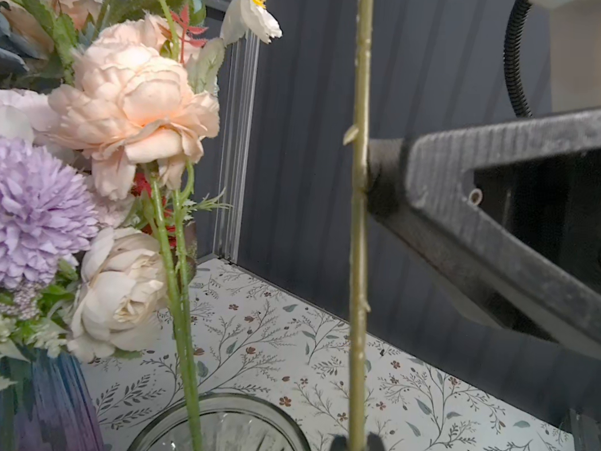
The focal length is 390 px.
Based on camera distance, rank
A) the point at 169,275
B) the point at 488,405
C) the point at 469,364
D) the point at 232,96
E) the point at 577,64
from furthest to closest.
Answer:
the point at 232,96
the point at 469,364
the point at 488,405
the point at 169,275
the point at 577,64

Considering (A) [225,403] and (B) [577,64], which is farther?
(A) [225,403]

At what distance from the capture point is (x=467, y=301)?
115 millimetres

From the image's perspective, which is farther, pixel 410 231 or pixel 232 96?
pixel 232 96

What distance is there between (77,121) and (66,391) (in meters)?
0.24

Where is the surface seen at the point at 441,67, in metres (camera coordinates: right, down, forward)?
(0.218, -0.226, 0.572)

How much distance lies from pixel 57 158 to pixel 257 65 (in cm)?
61.2

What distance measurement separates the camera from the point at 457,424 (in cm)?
51.7

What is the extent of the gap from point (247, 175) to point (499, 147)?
770mm

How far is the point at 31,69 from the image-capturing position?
271 millimetres

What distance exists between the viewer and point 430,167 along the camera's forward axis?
0.273 ft

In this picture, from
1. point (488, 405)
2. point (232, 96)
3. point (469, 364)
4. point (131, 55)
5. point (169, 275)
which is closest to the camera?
point (131, 55)

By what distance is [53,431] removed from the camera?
33.7 cm

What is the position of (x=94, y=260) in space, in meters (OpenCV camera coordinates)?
(-0.098, 0.016, 0.204)

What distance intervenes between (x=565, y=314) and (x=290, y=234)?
0.73 metres

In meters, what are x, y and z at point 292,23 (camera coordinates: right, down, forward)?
(-0.008, -0.330, 0.696)

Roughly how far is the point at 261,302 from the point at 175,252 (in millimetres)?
496

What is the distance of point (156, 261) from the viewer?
0.22m

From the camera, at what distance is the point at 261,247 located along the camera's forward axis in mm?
860

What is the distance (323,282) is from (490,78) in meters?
0.46

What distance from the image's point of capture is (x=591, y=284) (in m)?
0.10

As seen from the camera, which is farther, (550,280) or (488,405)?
(488,405)

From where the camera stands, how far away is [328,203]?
2.427ft
